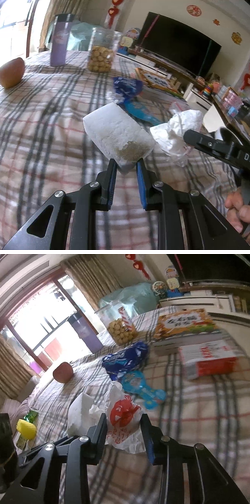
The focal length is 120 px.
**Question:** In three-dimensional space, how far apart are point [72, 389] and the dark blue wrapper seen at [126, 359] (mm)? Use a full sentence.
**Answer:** Point [72, 389] and the dark blue wrapper seen at [126, 359] are 223 millimeters apart.

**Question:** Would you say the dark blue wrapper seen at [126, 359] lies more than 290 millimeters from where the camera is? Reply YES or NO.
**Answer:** NO

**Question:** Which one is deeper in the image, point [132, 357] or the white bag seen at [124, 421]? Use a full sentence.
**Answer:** Of the white bag seen at [124, 421] and point [132, 357], the one sitting further away is point [132, 357].

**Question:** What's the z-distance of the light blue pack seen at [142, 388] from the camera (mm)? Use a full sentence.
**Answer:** The light blue pack seen at [142, 388] appears at a camera distance of 191 millimeters.

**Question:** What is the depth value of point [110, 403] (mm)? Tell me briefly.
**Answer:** Measured from the camera, point [110, 403] is 109 millimeters away.

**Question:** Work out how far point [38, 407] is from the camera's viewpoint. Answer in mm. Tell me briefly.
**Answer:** Point [38, 407] appears at a camera distance of 449 millimeters.

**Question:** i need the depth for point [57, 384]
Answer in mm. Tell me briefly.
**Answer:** The camera is separated from point [57, 384] by 516 millimeters.

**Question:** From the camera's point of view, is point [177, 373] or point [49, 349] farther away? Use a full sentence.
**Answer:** Out of point [49, 349] and point [177, 373], the one further from the camera is point [49, 349].

